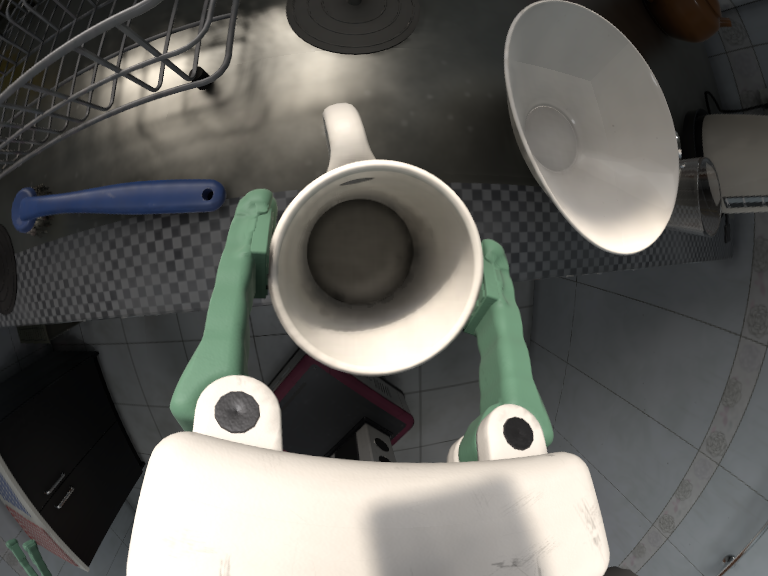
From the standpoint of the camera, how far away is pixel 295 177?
201 mm

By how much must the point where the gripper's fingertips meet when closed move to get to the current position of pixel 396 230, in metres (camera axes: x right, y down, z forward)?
(0.012, -0.016, 0.059)

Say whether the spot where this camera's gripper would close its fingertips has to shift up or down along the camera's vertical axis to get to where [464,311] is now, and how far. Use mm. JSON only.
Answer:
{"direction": "down", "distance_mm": 30}

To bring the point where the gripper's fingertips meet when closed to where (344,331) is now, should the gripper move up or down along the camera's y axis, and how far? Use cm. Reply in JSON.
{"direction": "down", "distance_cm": 4.2}

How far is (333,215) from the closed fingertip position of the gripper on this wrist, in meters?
0.062

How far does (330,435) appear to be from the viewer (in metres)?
0.873

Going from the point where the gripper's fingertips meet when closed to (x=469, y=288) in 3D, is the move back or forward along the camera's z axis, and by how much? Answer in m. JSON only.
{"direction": "back", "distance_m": 0.018}

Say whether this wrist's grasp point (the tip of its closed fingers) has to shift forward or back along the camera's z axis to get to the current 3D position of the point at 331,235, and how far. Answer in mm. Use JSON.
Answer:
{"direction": "forward", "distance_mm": 53}

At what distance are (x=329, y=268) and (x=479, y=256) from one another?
0.351 ft

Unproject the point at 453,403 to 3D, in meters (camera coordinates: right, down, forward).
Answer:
(0.292, 0.485, 1.200)

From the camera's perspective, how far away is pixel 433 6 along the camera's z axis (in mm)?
183

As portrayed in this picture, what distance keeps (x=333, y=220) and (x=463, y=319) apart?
0.356 feet

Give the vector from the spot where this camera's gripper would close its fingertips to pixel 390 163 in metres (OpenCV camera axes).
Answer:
(0.006, -0.022, -0.035)

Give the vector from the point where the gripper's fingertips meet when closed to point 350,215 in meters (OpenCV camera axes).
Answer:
(-0.017, -0.024, 0.052)

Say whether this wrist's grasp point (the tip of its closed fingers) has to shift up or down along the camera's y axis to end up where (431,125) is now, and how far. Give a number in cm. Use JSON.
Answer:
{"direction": "up", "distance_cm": 10.2}

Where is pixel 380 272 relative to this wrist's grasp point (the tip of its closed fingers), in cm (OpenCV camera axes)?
(0.2, 1.1, 6.2)

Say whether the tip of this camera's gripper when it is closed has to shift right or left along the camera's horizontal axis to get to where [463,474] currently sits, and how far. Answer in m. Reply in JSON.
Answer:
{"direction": "right", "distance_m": 0.017}

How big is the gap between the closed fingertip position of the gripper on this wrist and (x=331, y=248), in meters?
0.062

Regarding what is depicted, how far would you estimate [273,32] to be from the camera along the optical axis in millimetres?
171

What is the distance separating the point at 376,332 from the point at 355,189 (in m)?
0.070
